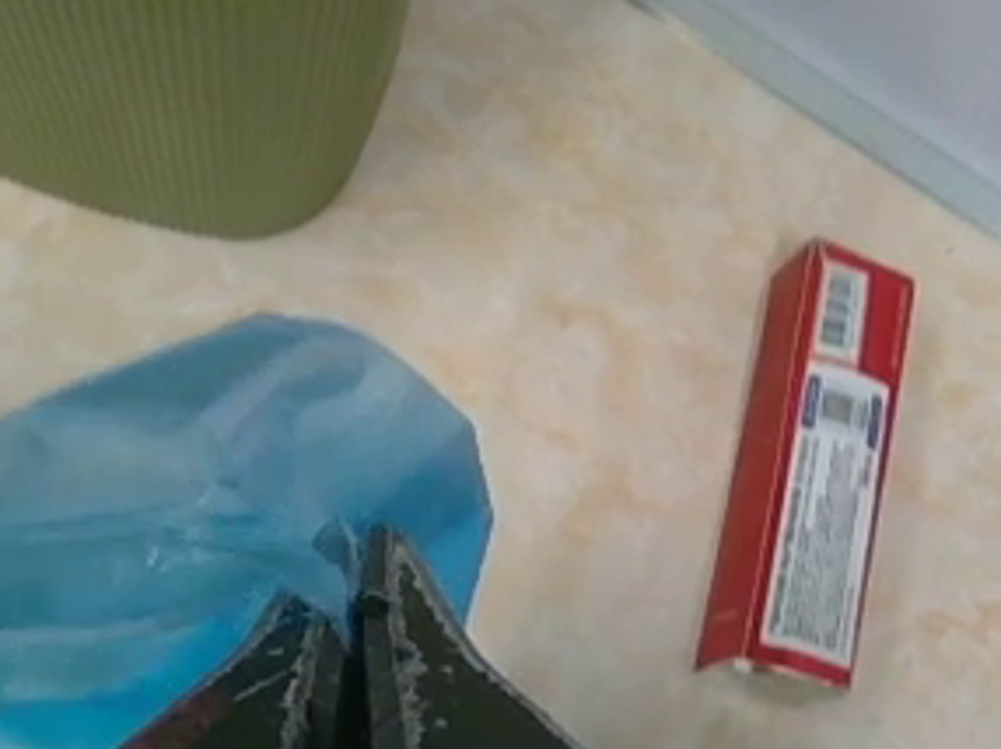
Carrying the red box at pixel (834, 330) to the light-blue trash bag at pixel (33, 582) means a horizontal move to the left in the frame.
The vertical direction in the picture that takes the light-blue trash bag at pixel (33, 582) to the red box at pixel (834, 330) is up.
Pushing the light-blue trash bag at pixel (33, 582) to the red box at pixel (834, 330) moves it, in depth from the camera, farther
